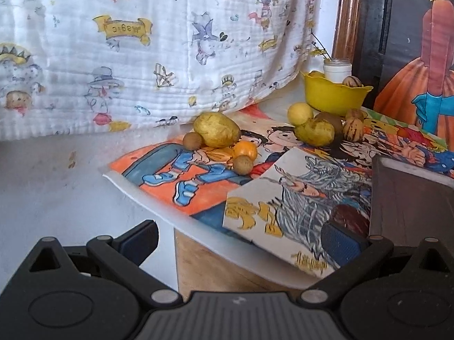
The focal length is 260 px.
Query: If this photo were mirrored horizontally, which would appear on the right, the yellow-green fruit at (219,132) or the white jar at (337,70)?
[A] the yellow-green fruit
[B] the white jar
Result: A
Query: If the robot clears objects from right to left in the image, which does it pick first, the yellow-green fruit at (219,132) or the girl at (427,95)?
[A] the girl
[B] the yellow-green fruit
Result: A
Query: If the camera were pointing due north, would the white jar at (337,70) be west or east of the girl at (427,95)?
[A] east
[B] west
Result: B
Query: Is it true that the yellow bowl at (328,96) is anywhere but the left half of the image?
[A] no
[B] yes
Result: B
